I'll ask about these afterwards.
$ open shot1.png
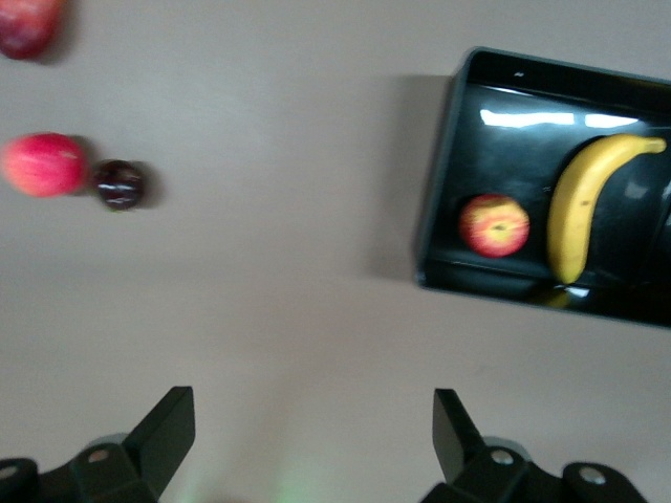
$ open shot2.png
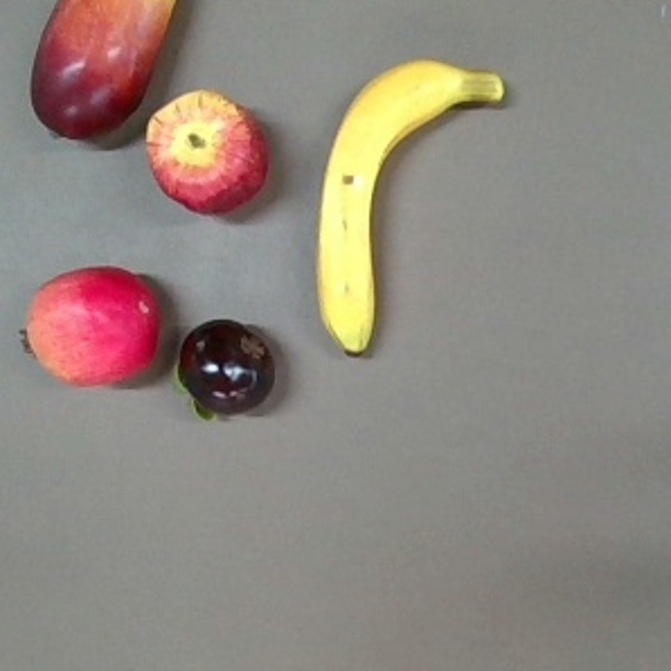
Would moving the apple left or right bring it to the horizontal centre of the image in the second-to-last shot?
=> Left
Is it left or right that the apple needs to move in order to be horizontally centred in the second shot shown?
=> Right
